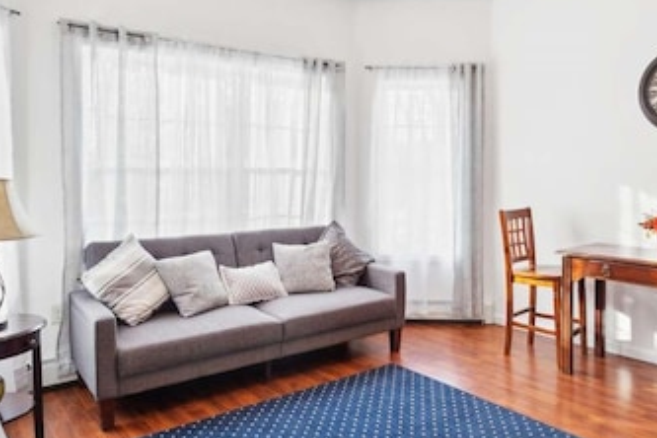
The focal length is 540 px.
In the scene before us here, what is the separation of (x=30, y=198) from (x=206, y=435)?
1.81 meters

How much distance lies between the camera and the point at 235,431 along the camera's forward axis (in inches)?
112

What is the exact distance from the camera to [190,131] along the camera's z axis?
4.02m

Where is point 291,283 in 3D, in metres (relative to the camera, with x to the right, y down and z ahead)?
(-0.23, 0.45, 3.94)

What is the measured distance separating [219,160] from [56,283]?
129 cm

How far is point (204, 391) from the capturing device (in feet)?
11.2

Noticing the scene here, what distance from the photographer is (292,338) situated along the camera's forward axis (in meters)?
3.45

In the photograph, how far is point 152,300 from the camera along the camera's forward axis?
11.1ft

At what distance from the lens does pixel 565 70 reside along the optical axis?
3974mm

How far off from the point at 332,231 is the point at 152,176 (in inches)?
52.5

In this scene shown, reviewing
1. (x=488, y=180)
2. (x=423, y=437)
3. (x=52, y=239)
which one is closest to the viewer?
(x=423, y=437)

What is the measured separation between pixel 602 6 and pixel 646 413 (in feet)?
9.21

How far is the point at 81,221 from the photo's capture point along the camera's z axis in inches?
144

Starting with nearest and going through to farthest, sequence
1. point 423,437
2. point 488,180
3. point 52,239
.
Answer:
point 423,437, point 52,239, point 488,180

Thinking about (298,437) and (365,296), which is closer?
(298,437)

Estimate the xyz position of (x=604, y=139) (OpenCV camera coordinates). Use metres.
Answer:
(2.04, -0.59, 3.72)

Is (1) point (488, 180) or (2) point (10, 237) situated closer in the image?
(2) point (10, 237)

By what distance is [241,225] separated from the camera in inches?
168

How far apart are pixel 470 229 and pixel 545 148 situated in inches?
36.2

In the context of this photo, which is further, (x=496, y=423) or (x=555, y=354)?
(x=555, y=354)

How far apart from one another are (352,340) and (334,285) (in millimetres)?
442

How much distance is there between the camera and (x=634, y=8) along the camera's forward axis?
3496mm

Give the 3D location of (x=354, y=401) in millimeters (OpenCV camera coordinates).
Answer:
(166, 1034, 3112)
